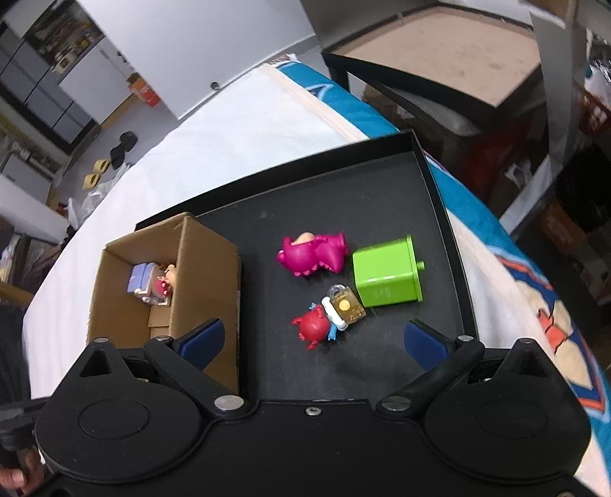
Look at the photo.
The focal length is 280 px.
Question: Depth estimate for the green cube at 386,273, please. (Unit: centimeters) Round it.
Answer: About 21 centimeters

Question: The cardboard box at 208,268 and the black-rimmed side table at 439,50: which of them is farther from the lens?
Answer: The black-rimmed side table

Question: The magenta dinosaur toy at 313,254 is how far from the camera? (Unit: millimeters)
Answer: About 260 millimeters

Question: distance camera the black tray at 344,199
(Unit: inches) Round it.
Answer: About 12 inches

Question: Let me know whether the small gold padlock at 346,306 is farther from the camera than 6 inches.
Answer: Yep

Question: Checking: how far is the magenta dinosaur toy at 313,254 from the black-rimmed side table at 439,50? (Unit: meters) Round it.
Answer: About 0.47 meters

